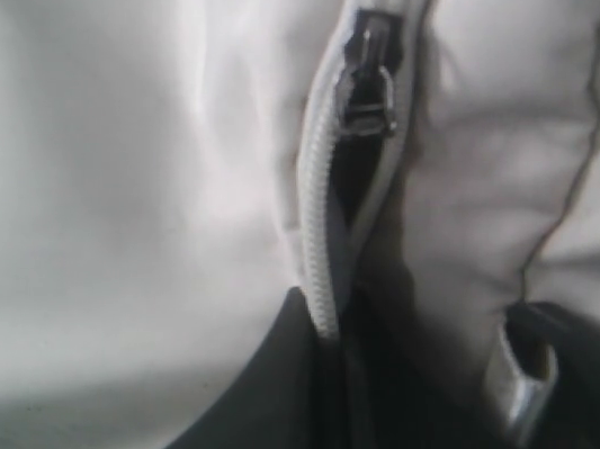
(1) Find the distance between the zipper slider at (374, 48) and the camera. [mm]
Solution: 102 mm.
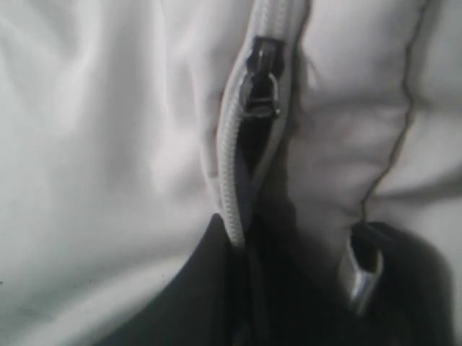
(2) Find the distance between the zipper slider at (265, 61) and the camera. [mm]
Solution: 99 mm.
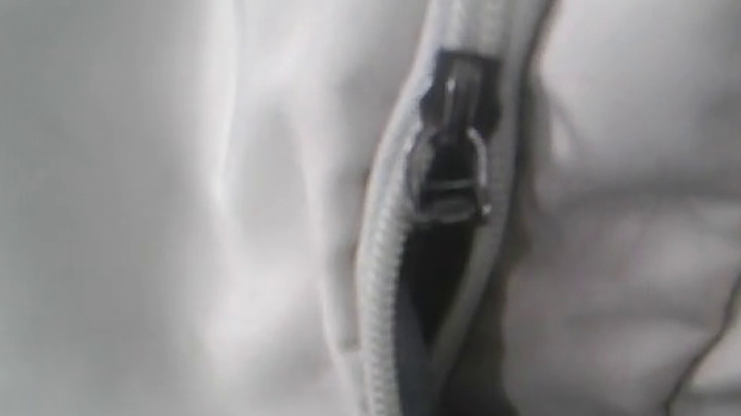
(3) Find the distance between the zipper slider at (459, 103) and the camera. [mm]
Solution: 105 mm.
